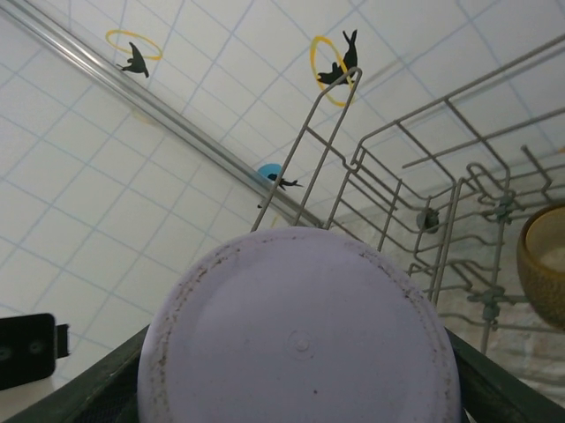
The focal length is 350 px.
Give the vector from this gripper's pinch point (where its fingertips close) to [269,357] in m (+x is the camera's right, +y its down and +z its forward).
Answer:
(-0.005, -0.005, -0.024)

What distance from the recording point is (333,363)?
71 mm

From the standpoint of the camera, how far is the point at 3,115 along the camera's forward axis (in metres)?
0.542

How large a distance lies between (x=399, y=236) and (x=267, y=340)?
1.537 feet

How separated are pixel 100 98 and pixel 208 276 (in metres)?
0.673

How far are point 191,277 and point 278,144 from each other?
0.576m

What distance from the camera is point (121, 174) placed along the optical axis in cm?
62.2

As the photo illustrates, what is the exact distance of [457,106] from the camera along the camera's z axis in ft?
1.402

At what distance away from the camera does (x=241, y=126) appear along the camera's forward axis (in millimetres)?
630

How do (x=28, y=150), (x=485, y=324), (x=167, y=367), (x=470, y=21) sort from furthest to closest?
1. (x=28, y=150)
2. (x=470, y=21)
3. (x=485, y=324)
4. (x=167, y=367)

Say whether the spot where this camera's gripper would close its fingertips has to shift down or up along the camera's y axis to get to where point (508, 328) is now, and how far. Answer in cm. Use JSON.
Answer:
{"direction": "down", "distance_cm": 6.8}

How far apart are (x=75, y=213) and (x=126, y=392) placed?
60.1 cm

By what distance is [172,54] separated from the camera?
1.784 ft

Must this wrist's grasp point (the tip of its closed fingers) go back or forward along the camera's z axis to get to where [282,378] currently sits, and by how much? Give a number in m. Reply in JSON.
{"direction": "back", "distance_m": 0.026}

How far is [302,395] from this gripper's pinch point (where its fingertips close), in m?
0.027

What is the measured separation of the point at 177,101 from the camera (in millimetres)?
642

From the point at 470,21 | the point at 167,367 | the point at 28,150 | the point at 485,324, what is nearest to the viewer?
the point at 167,367

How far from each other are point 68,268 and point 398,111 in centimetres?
56.1

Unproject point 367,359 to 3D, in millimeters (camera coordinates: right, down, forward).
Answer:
(17, 31, 72)

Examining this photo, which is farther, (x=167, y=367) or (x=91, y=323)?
(x=91, y=323)

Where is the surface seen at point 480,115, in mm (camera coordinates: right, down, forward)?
(242, -119, 425)

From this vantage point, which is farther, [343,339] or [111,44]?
[111,44]

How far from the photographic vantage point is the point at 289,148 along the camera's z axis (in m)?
0.631

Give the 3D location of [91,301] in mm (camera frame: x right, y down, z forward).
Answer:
(-318, 147, 560)

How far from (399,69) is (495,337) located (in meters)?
0.317

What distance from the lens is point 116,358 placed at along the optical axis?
0.070 m
